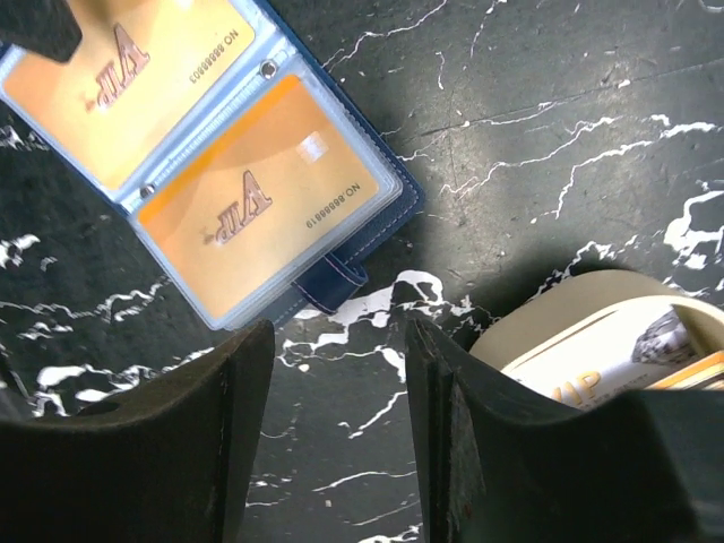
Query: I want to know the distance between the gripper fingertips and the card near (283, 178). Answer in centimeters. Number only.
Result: 6.0
